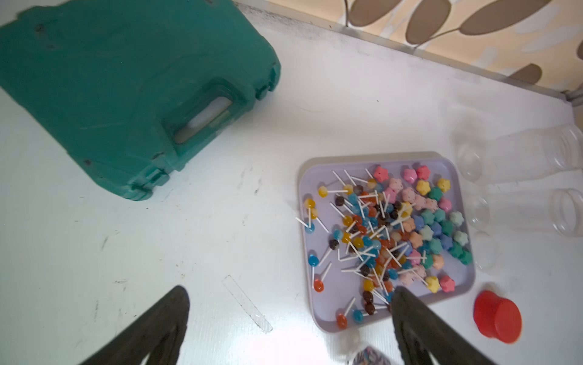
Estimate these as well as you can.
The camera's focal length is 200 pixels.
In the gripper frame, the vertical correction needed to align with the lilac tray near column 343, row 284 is 0.174 m down.
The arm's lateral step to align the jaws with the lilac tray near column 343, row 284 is 0.077 m to the right.
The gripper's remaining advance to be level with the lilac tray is 0.142 m.
